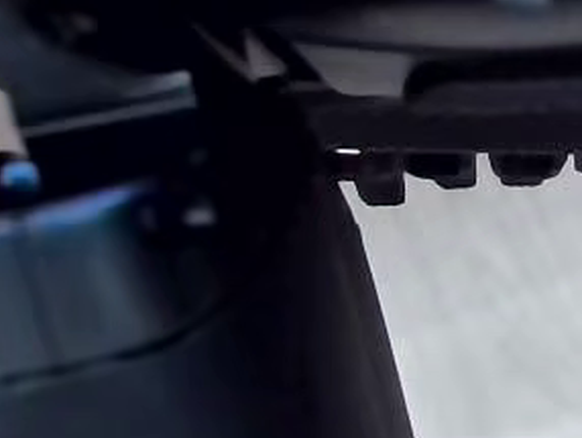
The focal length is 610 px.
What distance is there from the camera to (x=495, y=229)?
0.300 meters

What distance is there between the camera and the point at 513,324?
0.301m

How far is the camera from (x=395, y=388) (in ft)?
0.281

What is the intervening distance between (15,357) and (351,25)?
0.040 m

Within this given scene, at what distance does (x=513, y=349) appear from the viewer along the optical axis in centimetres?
30.2

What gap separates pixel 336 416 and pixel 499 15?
1.62 inches

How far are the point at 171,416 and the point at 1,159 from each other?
28mm

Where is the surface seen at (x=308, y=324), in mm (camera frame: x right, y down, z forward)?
(2, 11, 61)

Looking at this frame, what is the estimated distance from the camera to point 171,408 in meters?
0.053

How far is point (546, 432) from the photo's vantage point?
0.297m

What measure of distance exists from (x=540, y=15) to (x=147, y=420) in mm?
47

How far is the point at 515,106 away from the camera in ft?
0.218

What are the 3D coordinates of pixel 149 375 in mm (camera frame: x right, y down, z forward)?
(-11, 13, 53)

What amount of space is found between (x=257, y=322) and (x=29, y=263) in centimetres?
1.8

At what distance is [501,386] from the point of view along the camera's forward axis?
1.002ft

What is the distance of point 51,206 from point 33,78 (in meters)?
0.013

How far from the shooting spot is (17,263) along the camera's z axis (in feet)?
0.174

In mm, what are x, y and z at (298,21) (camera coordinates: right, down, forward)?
(1, -17, 57)
